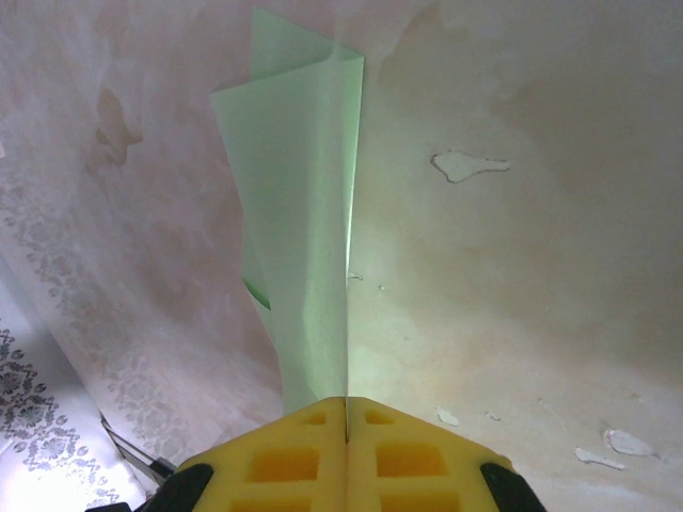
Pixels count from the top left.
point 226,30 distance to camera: 114 mm
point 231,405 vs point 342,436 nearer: Point 342,436
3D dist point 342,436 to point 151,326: 241 mm
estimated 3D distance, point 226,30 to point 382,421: 107 mm
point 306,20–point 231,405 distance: 213 mm
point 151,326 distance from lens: 276 mm
